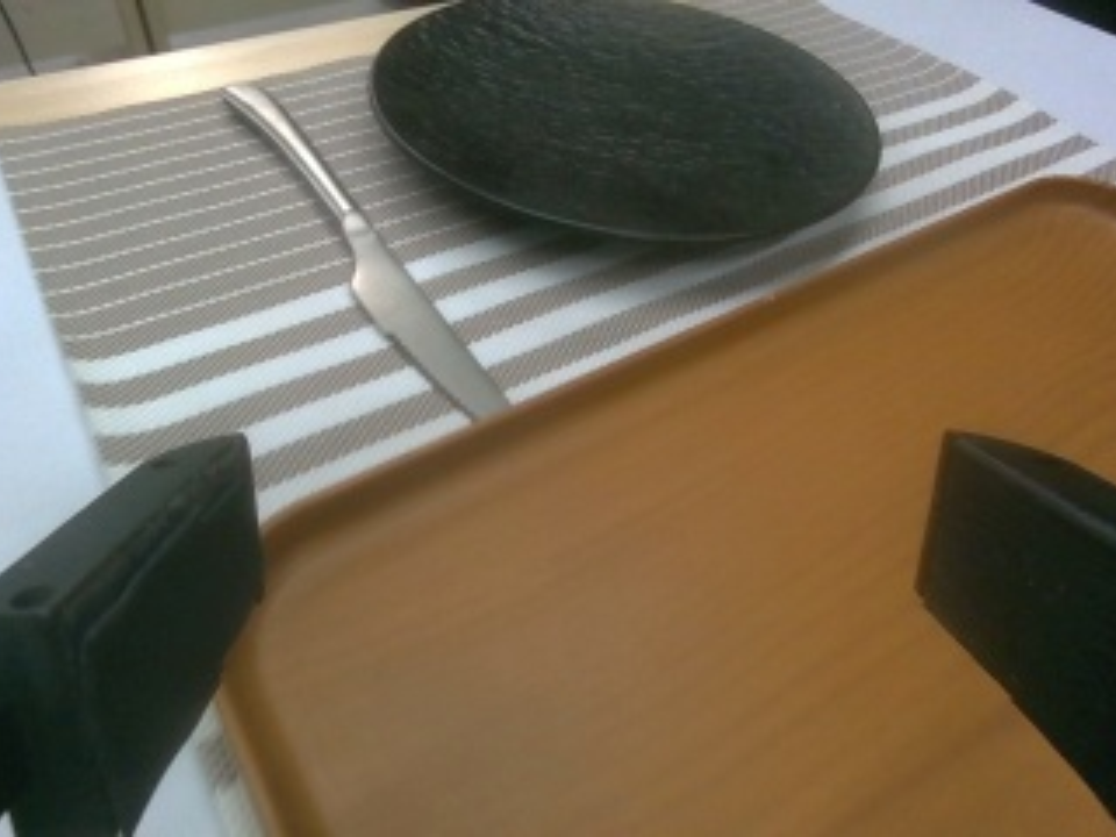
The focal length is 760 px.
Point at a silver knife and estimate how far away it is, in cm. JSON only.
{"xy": [399, 308], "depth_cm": 24.5}
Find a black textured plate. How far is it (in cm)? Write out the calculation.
Position in the image: (632, 116)
Edge pixels: (381, 120), (873, 120)
Size in pixels = 873 - 381 = 492 px
Actual size ≈ 20.0 cm
Depth = focal length · actual size / size in pixels = 760 · 20.0 / 492 = 30.9 cm
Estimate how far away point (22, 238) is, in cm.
25.7
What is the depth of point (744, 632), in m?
0.179
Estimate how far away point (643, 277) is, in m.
0.266
